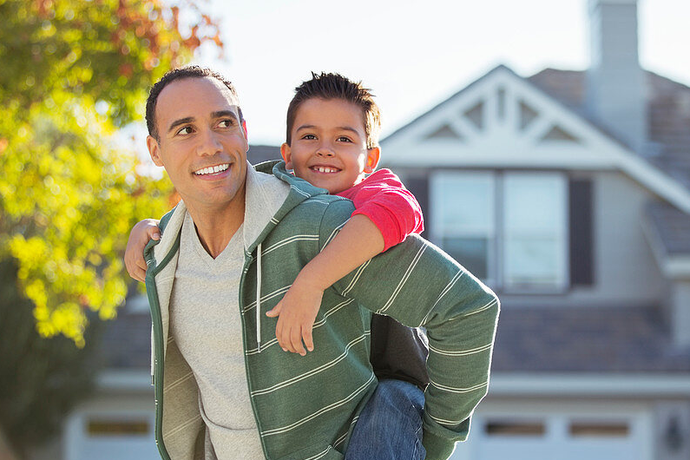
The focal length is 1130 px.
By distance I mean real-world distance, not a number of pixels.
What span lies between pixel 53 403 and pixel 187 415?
13.7 meters

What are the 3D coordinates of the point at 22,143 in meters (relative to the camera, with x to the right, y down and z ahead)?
(-2.59, -0.69, 9.15)

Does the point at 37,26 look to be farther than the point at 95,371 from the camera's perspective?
No

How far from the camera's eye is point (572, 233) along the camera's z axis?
16856 mm

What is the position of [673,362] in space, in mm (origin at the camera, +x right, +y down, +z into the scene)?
(4575, 1843, 15589)

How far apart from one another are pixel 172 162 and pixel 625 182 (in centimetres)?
1500

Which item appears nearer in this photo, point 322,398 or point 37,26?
point 322,398

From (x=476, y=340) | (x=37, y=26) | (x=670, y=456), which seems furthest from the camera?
(x=670, y=456)

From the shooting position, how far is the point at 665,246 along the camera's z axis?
15715 millimetres

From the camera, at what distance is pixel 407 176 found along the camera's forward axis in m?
16.8

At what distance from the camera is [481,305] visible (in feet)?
8.48

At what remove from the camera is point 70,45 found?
8244 millimetres

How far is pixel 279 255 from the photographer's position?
8.86 feet

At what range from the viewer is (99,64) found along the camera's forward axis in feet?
26.3

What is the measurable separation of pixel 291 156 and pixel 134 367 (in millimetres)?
13426

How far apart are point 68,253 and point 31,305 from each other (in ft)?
21.3

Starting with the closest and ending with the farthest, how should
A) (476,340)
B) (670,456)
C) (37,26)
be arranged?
1. (476,340)
2. (37,26)
3. (670,456)

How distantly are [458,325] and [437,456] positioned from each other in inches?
19.3

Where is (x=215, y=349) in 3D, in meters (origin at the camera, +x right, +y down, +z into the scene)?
(-0.32, 0.29, 2.80)

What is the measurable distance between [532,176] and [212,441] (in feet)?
47.4

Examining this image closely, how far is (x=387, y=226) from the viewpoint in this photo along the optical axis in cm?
256

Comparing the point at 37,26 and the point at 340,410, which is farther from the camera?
the point at 37,26

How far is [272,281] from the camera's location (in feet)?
8.85
